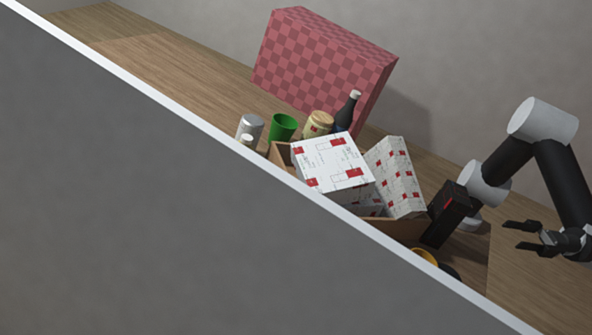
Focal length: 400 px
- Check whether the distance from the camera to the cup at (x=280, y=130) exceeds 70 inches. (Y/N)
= N
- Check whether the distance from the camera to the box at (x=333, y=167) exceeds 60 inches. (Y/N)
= N
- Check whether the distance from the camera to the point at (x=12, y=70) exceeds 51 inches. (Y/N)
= N
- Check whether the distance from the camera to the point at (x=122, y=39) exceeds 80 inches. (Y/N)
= N
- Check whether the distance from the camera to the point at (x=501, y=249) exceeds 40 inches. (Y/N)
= Y
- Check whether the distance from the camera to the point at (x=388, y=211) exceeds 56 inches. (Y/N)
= N
